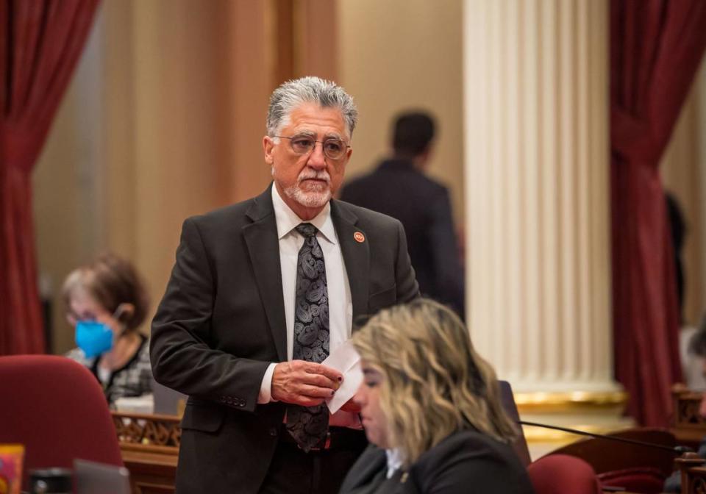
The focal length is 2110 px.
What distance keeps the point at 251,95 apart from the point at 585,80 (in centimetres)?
377

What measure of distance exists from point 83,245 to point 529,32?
5.24m

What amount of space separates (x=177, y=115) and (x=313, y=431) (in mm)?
7495

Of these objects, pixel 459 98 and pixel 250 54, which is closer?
pixel 250 54

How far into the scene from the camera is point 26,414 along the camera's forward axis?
553cm

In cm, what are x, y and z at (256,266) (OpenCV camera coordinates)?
(-22, 4, 475)

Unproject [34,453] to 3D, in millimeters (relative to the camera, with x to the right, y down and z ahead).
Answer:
(-831, 539, 5518)

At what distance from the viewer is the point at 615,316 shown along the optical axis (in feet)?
33.1

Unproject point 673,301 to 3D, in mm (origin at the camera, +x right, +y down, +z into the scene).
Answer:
(1548, 261, 10204)

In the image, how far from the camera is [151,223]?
1216cm

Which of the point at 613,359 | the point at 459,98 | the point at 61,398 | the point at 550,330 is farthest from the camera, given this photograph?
the point at 459,98

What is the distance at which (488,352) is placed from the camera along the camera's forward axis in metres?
8.48

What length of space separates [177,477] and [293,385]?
1.43 feet

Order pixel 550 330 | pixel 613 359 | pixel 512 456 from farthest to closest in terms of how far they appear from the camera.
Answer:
pixel 613 359
pixel 550 330
pixel 512 456

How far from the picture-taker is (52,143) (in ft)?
42.9

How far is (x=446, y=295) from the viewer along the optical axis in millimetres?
9950

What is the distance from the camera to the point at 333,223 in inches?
195

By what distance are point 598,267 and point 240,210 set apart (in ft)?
12.8

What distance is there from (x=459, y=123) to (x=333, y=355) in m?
10.9

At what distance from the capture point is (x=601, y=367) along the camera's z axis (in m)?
8.59

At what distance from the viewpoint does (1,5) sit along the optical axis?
9861 millimetres

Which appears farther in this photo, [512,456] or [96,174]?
[96,174]

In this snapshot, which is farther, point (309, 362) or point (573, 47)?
point (573, 47)
